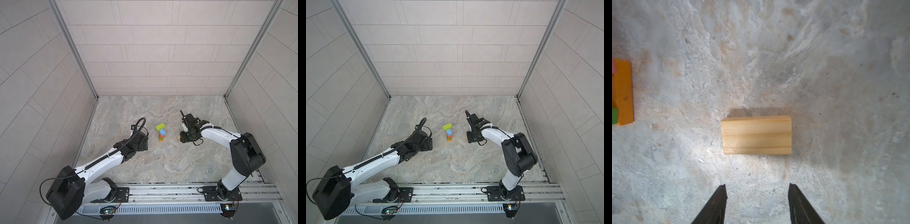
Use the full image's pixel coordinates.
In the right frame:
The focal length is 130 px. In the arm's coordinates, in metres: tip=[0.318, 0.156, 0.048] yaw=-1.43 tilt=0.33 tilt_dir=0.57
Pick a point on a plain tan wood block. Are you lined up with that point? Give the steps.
Plain tan wood block: pixel (756, 134)
Going straight down, the gripper lands at: (760, 166)
Offset right in the picture ≈ -0.002 m
Offset up in the picture ≈ 0.036 m
Picture right, in the arm's axes = (cos(yaw), sin(yaw)) = (cos(-1.43), sin(-1.43)) = (0.140, -0.990)
Picture up, in the arm's axes = (-sin(yaw), cos(yaw)) = (0.990, 0.140)
Move = offset right × picture right + offset up × picture up = -0.002 × (0.140, -0.990) + 0.036 × (0.990, 0.140) = (0.035, 0.007) m
Goal = tip + move = (0.318, 0.156) + (0.035, 0.007) = (0.353, 0.163) m
Distance to move = √(0.035² + 0.007²) = 0.036 m
Lined up (within 0.02 m)? 0.036 ≥ 0.02, so no
